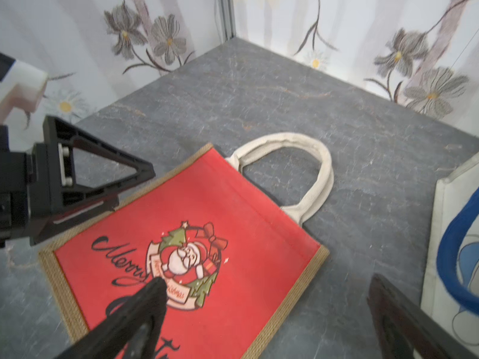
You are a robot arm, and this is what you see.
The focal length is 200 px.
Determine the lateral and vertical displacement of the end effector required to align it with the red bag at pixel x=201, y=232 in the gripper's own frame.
Go 94 millimeters to the left and 113 millimeters down.
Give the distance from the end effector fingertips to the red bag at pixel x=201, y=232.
About 221 millimeters straight-line.
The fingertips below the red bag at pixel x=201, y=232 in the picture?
Yes.
